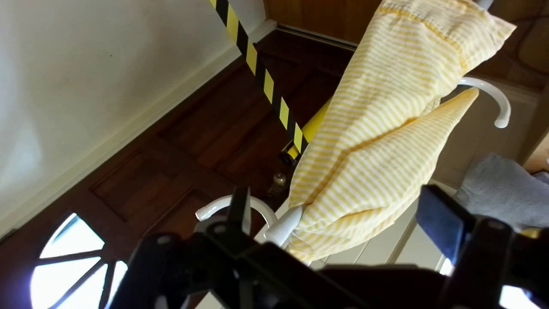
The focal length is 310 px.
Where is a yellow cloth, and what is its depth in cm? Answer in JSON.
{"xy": [365, 170], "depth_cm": 30.4}
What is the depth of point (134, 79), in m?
1.53
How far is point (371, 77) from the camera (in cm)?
35.6
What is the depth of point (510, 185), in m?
0.85
